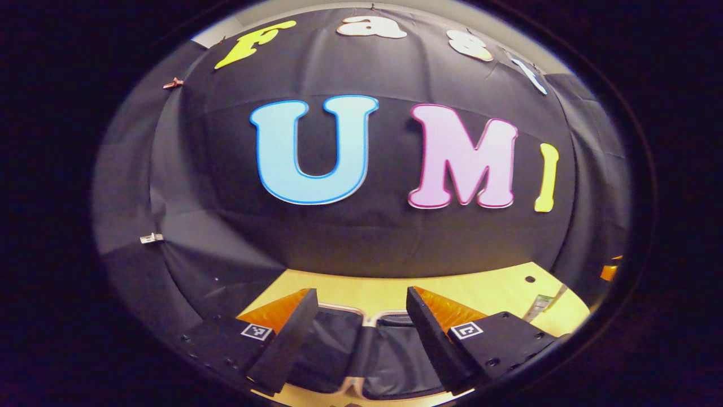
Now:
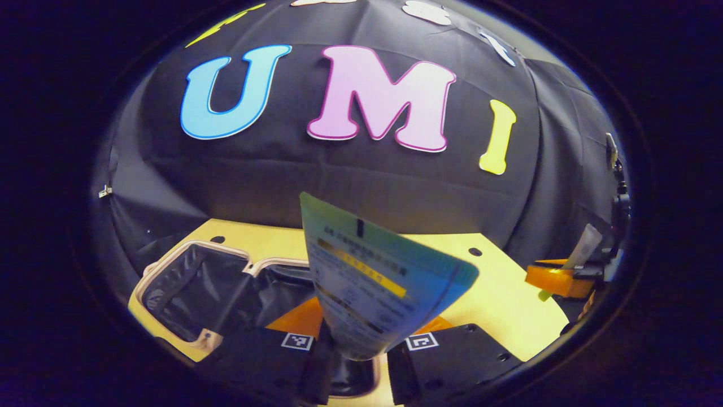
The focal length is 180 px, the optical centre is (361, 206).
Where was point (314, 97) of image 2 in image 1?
[410, 164]
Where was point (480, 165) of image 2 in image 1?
[536, 208]
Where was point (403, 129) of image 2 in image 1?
[483, 192]
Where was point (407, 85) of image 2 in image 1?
[484, 148]
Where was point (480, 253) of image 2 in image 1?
[534, 279]
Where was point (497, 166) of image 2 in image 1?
[547, 205]
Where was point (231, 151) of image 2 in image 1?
[328, 217]
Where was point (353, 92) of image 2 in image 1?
[446, 162]
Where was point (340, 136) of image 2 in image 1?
[437, 205]
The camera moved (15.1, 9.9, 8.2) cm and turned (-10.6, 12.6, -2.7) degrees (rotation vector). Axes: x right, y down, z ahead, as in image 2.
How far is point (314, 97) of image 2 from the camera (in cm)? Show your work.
Match in image 1: (410, 164)
Lens distortion: too large to triangulate
Depth by eye: about 34.1 cm
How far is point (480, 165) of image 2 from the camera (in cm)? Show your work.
Match in image 1: (536, 208)
Lens distortion: too large to triangulate
Depth by eye: about 50.0 cm
